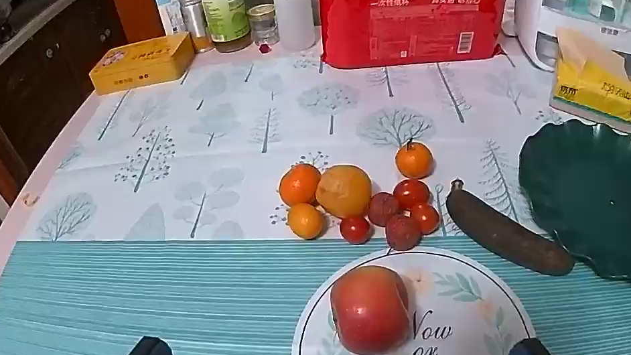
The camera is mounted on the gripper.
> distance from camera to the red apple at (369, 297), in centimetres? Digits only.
28.5
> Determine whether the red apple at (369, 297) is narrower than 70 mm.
yep
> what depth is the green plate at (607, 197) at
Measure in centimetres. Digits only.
39.3
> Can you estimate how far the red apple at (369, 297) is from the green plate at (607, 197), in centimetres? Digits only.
31.5
